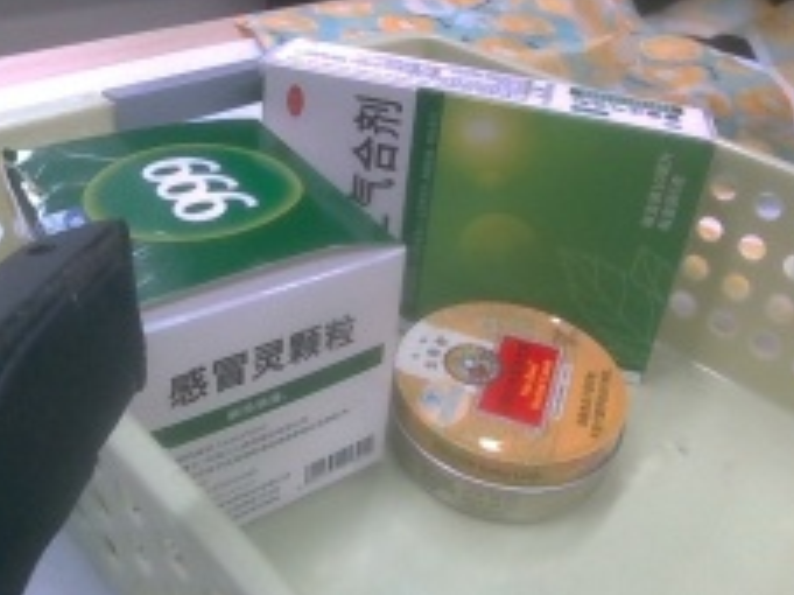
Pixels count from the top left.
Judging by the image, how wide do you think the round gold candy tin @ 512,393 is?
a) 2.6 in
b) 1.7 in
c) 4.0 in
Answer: a
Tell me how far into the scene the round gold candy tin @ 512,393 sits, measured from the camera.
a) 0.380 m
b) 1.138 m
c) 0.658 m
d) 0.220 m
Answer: d
